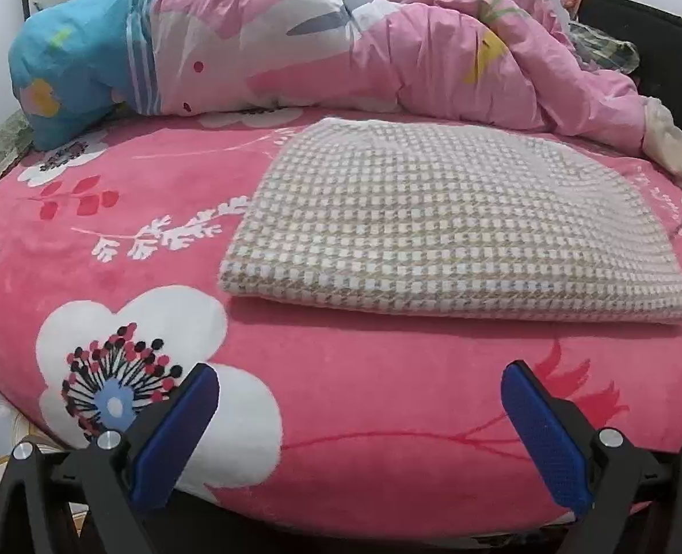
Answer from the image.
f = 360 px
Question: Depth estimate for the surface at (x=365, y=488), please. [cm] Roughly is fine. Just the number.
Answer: 21

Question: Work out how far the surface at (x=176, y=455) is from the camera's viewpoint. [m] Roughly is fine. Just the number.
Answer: 0.08

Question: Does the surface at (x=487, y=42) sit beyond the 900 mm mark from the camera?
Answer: No

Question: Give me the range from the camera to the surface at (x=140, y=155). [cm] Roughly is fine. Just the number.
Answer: 49

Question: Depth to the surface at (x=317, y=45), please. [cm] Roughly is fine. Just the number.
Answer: 45

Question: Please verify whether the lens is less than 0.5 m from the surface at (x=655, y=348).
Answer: Yes

